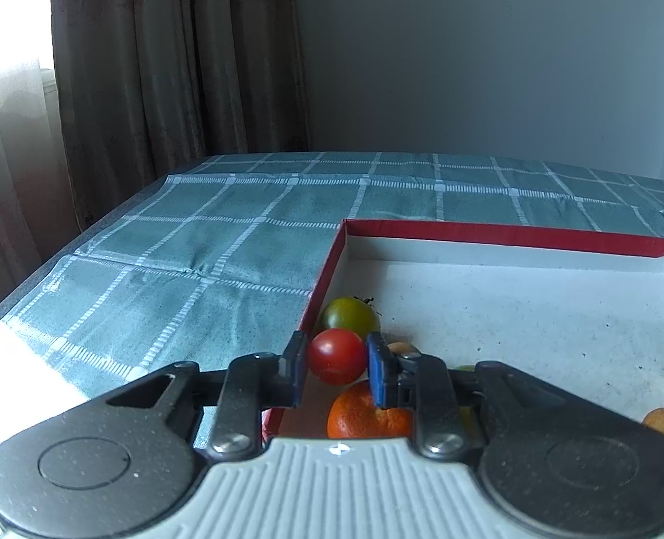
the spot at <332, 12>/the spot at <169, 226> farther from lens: The spot at <332, 12>
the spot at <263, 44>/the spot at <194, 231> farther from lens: The spot at <263, 44>
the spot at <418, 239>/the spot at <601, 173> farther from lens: The spot at <601, 173>
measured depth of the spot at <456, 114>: 39.3 in
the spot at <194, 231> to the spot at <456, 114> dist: 37.0 in
